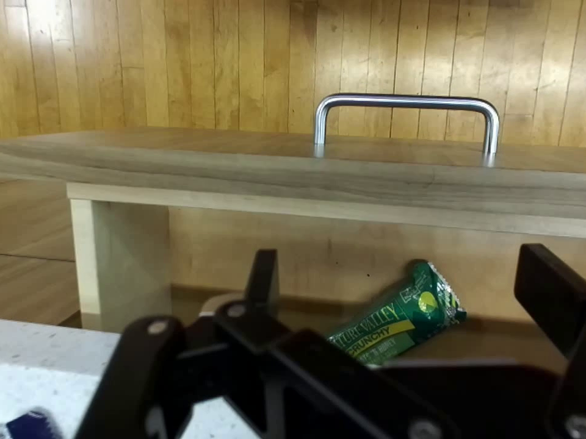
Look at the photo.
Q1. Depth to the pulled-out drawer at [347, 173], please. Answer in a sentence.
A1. Along the camera's viewing axis, the pulled-out drawer at [347, 173] is 7.8 inches out.

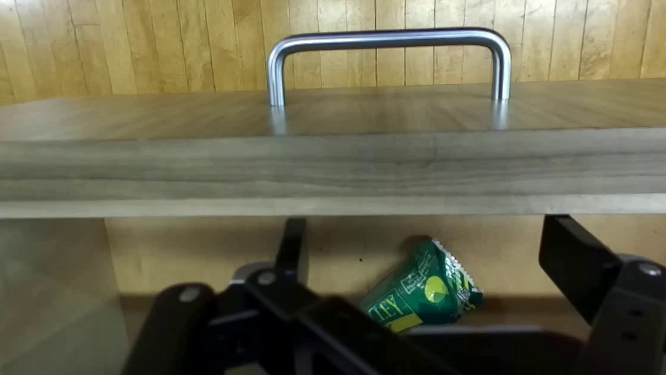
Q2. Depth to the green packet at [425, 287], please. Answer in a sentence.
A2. Along the camera's viewing axis, the green packet at [425, 287] is 9.0 inches out.

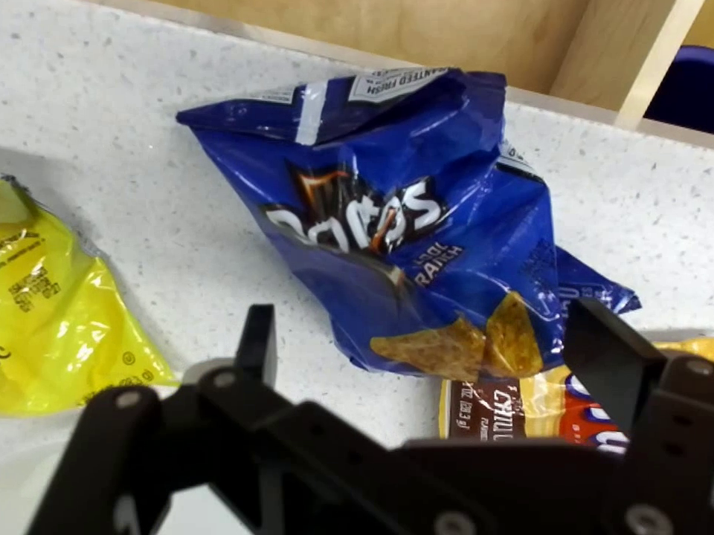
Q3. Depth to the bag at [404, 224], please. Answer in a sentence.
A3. Along the camera's viewing axis, the bag at [404, 224] is 7.5 inches out.

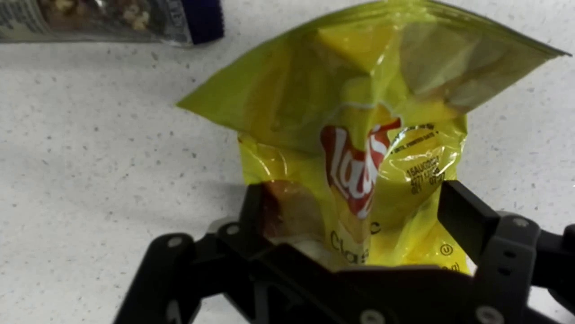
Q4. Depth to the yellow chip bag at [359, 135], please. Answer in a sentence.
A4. Along the camera's viewing axis, the yellow chip bag at [359, 135] is 4.6 inches out.

